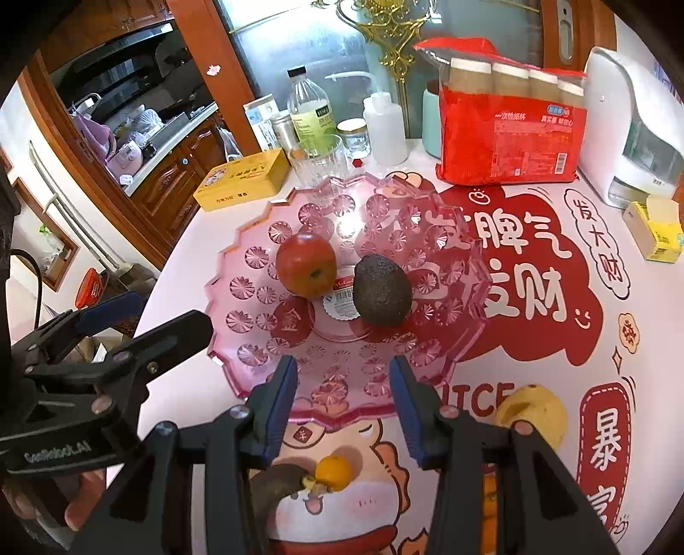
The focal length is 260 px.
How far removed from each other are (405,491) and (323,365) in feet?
0.46

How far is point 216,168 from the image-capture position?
18.46 inches

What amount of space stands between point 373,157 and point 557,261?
0.34 metres

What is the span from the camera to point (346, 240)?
31.8 centimetres

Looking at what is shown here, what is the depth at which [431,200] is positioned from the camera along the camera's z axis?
253mm

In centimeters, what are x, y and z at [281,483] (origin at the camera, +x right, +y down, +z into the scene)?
(-5.4, 16.5, 17.8)

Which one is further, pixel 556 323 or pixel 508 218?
pixel 508 218

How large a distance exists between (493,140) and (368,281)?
27.0 centimetres

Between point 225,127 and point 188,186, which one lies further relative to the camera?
point 225,127

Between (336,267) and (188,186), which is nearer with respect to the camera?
(336,267)

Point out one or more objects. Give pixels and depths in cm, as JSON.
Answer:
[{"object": "dark fruit", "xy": [278, 480], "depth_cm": 18.0}, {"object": "bench", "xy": [201, 252], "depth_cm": 40.2}]

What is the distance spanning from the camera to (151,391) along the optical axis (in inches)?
11.06

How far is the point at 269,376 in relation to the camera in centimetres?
20.4

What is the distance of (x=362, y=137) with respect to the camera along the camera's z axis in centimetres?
39.9

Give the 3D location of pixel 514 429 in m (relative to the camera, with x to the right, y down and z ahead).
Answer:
(0.055, 0.043, 0.062)

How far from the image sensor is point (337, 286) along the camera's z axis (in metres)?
0.29

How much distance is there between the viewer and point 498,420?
0.542 feet

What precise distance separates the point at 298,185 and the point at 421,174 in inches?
8.47
